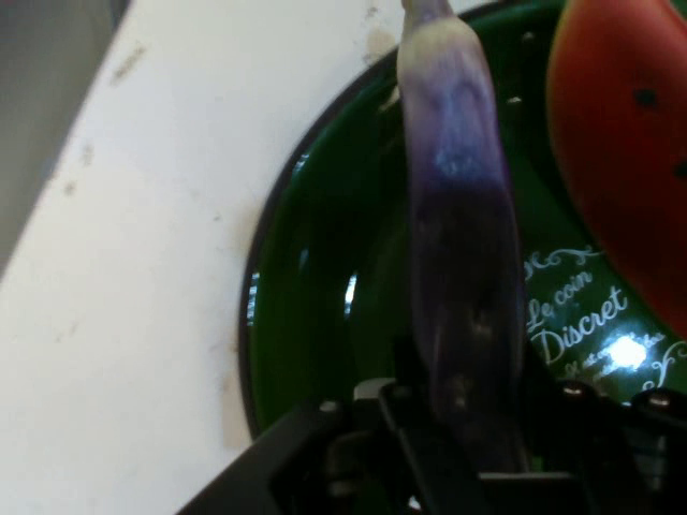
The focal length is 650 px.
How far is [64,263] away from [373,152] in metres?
0.138

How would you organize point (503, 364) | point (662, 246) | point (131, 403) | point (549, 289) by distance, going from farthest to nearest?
point (131, 403)
point (549, 289)
point (662, 246)
point (503, 364)

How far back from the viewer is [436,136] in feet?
0.550

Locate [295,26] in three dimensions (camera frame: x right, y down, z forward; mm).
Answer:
(-20, -93, 264)

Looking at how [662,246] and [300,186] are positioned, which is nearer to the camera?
[662,246]

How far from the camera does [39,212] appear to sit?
0.277 m

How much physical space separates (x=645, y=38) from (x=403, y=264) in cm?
11.2

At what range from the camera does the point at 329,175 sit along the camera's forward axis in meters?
0.241

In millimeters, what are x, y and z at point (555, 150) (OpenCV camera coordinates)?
(74, -37, 228)

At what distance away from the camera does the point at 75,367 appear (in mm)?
270

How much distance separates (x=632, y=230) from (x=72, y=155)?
221mm

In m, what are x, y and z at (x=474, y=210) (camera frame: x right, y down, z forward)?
(0.032, -0.011, 0.161)

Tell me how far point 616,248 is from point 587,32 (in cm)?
7.8

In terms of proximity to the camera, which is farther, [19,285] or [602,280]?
[19,285]

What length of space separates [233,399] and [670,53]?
0.190m

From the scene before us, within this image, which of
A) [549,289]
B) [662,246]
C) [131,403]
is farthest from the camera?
[131,403]

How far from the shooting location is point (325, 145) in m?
0.238

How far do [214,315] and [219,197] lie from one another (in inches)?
1.89

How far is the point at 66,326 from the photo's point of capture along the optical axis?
0.272m

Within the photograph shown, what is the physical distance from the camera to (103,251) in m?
0.271

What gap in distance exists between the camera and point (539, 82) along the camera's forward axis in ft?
0.776

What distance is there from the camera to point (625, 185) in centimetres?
20.7
